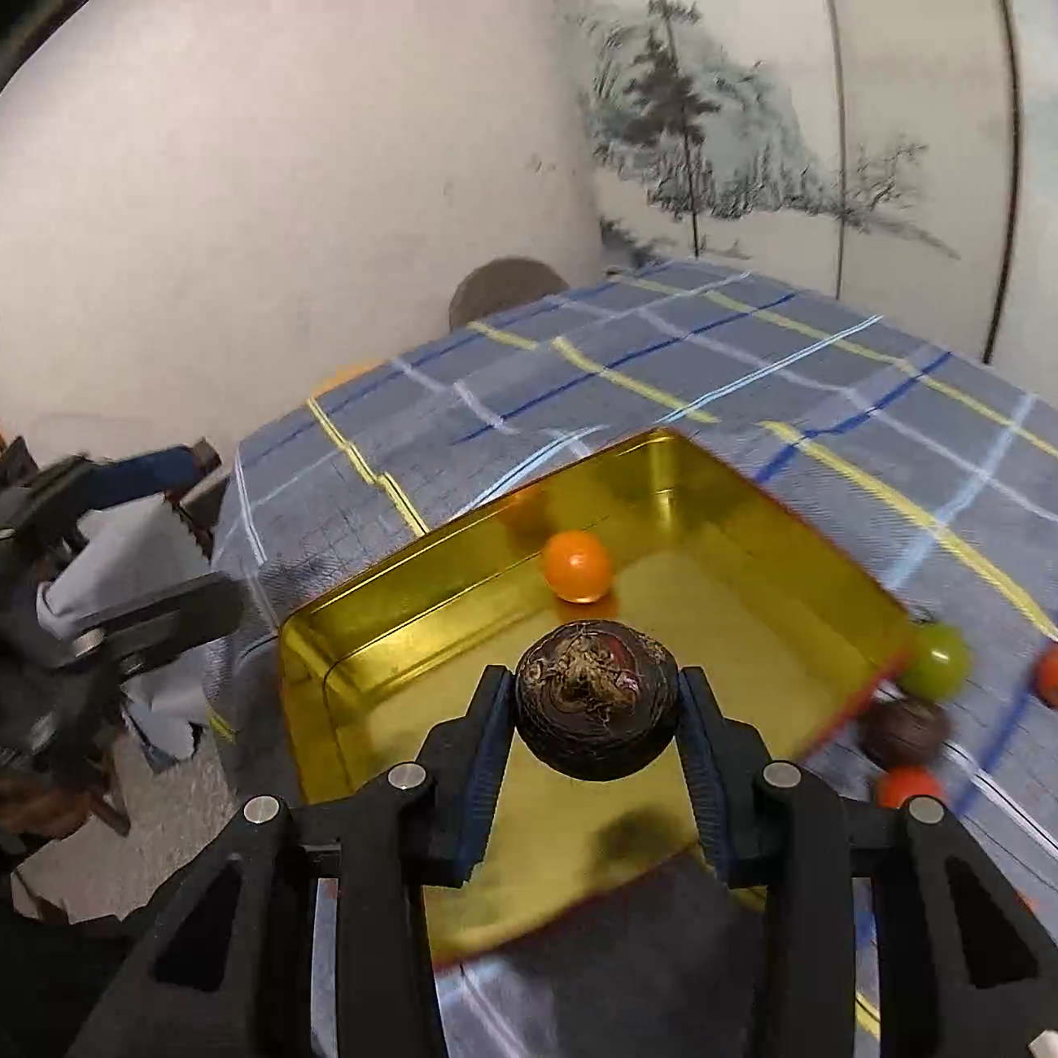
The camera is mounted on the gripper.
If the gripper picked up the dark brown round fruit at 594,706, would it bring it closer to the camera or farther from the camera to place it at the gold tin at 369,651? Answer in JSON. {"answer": "farther"}
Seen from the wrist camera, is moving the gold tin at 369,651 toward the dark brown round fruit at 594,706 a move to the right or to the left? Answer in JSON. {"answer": "right"}
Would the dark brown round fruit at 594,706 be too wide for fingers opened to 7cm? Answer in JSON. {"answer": false}
